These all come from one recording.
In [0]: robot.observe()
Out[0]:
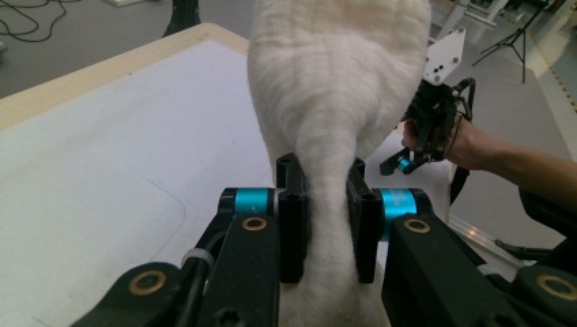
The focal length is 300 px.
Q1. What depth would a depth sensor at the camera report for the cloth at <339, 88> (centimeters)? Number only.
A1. 10.2

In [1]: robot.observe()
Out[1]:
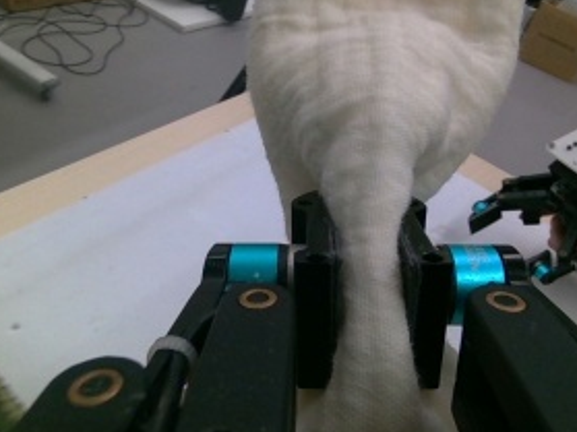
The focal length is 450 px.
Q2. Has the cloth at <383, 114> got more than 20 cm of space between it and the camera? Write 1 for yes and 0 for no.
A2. 0

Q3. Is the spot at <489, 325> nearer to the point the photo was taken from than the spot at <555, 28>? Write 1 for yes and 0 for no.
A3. 1

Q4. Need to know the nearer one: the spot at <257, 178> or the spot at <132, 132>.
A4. spot at <257, 178>

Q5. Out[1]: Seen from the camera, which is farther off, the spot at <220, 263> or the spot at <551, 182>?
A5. spot at <551, 182>

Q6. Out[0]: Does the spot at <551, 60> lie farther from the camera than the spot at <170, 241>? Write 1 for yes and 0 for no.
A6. 1

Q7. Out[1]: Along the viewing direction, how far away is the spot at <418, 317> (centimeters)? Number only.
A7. 8.0

